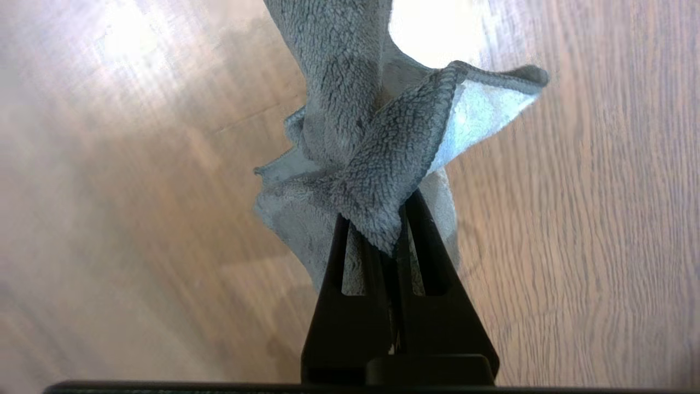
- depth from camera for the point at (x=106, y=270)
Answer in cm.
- 35.2 cm
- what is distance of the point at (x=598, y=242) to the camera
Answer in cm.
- 33.9 cm
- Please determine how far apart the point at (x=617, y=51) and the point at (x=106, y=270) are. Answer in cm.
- 51.2 cm
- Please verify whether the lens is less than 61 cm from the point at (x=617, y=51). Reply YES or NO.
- YES
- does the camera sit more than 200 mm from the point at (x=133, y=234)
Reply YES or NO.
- YES
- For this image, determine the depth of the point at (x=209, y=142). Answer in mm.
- 307 mm
